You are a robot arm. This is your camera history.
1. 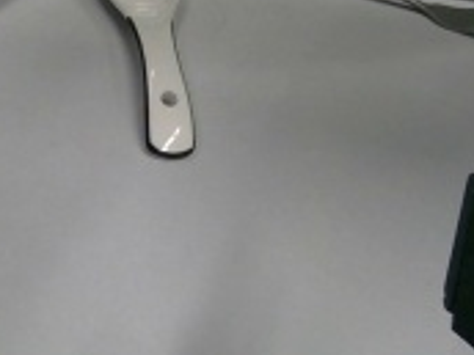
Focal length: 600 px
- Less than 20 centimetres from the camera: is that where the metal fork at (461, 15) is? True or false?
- false
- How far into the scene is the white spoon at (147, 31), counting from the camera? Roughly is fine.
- The depth is 24 centimetres.
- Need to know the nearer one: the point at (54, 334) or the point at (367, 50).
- The point at (54, 334) is the nearer one.
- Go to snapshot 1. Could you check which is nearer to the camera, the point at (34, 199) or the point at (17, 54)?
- Looks like the point at (34, 199).
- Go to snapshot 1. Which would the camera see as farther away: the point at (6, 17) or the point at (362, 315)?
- That's the point at (6, 17).
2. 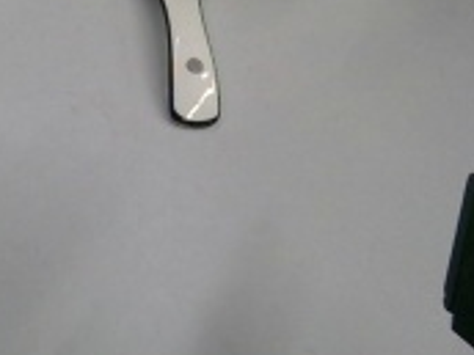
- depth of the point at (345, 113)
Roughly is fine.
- 23 centimetres.
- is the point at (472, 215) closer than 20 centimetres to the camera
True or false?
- true
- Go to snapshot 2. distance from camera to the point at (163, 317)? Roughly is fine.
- 16 centimetres.
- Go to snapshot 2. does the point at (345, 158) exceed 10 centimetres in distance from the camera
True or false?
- true
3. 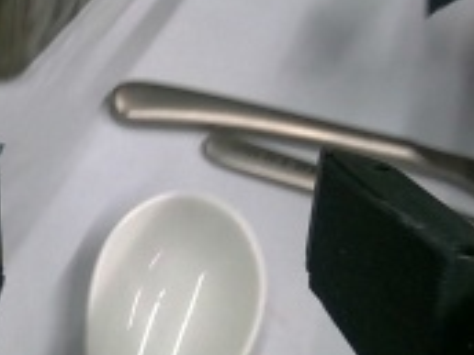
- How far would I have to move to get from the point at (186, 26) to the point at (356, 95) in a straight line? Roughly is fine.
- That's roughly 7 centimetres.
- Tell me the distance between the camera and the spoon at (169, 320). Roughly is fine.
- The spoon at (169, 320) sits about 16 centimetres away.
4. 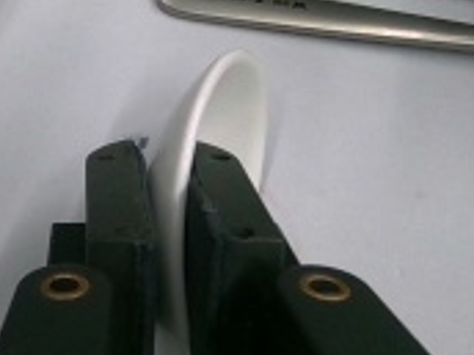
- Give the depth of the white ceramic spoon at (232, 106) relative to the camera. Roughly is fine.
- Estimated at 14 centimetres.
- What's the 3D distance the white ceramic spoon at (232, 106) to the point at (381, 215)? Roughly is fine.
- 4 centimetres or so.
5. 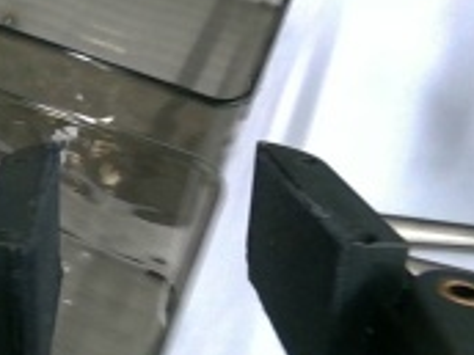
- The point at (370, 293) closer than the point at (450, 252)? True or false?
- true
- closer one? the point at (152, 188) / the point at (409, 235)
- The point at (152, 188), it seems.
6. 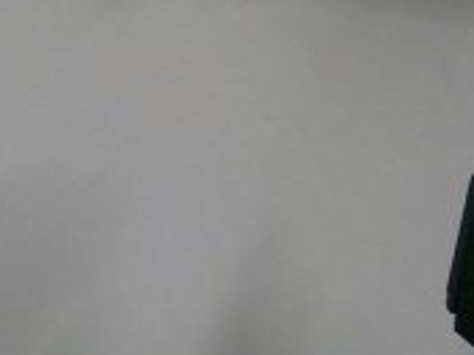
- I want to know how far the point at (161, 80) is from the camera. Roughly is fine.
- The point at (161, 80) sits about 21 centimetres away.
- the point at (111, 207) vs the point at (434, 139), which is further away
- My answer is the point at (434, 139).
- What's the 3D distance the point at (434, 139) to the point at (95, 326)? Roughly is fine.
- I'd say 14 centimetres.
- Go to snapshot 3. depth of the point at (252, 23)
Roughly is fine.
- About 25 centimetres.
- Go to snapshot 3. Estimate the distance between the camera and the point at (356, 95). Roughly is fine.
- The point at (356, 95) sits about 24 centimetres away.
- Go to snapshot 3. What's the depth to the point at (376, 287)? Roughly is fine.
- I'd estimate 9 centimetres.
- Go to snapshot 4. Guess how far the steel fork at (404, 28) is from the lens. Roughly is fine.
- Roughly 16 centimetres from the viewpoint.
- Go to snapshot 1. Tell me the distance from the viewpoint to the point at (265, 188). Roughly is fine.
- It's 21 centimetres away.
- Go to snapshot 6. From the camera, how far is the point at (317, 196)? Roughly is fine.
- Somewhere near 19 centimetres.
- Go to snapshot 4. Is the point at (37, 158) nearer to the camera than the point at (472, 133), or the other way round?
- the point at (37, 158)
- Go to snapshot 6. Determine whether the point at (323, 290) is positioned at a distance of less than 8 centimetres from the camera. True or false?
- false
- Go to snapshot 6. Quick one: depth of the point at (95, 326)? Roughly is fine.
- Around 14 centimetres.
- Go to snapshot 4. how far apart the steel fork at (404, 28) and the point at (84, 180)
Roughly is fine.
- 9 centimetres or so.
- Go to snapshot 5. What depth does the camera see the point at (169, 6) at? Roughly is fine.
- 32 centimetres from the camera.
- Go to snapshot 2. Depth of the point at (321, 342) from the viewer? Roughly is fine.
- Depth: 17 centimetres.
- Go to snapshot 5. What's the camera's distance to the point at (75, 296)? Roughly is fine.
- Close to 22 centimetres.
